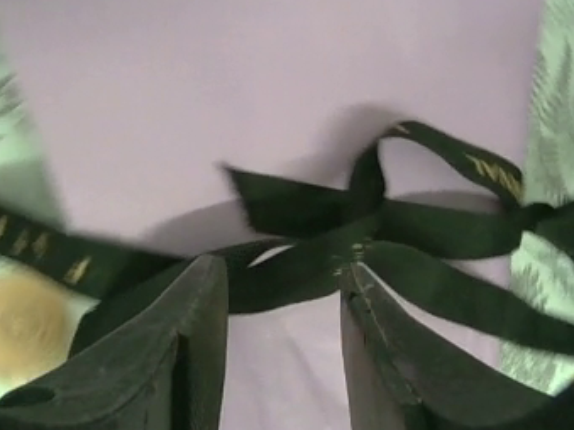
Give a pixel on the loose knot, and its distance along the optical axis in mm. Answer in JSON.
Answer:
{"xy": [364, 231], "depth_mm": 281}

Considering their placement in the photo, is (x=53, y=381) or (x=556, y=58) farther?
(x=556, y=58)

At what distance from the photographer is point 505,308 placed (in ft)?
1.10

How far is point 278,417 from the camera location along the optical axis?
0.28 meters

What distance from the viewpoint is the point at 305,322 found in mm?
288

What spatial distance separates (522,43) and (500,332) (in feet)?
0.48

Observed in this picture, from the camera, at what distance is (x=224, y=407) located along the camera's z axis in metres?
0.27

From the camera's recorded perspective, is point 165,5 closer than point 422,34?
Yes

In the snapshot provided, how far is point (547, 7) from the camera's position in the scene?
380 millimetres

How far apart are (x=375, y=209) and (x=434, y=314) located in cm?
6.2

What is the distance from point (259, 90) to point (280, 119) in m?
0.01

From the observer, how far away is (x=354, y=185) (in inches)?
11.43

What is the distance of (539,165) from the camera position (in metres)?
0.39

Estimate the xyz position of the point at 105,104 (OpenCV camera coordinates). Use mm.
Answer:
(-66, -40, 239)

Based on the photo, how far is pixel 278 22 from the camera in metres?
0.27

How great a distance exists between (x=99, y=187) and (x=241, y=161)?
0.188ft

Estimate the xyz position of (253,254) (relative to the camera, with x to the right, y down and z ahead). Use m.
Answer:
(-0.014, 0.016, 0.270)

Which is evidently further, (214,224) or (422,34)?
(422,34)
